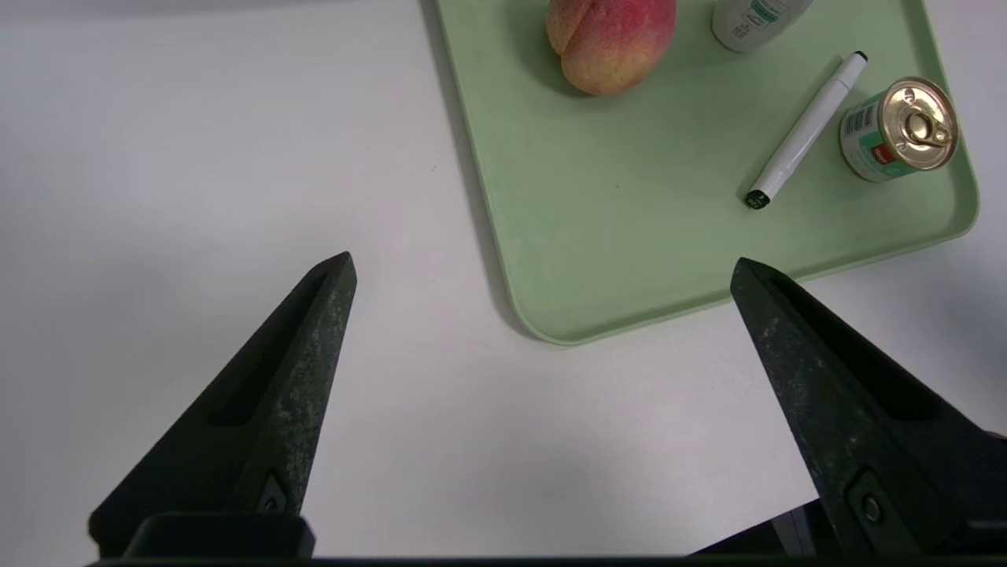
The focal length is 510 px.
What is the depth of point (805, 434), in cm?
9.0
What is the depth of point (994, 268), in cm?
39.1
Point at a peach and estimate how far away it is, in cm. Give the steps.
Pixel: (610, 34)
Edges: (552, 48), (666, 48)
Span in the image = 666 - 552 = 114 px
True span ≈ 6.3 cm
Depth = focal length * true span / span in the image = 510 * 6.3 / 114 = 28.2 cm
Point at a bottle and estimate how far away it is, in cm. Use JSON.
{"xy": [750, 34], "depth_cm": 33.1}
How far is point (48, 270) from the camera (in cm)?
23.9
